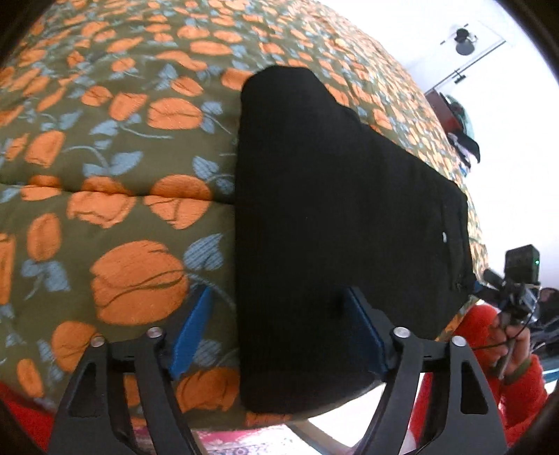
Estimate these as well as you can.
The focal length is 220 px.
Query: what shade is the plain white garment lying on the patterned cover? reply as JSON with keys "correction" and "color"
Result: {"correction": "the garment isn't white", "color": "black"}
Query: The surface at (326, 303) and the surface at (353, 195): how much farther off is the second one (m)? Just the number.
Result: 0.026
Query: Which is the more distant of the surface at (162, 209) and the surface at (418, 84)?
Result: surface at (418, 84)
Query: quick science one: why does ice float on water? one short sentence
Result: Ice is less dense than liquid water.
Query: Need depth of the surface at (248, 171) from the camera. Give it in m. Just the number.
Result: 0.121
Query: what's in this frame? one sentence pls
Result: A dark garment lies on a surface with a patterned cover, with the gripper's fingers in the foreground and another robot gripper at the right edge.
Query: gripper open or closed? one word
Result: Open
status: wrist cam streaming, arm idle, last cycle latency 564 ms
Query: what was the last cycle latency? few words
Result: 564 ms
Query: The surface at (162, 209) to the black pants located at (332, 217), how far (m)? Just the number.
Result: 0.100
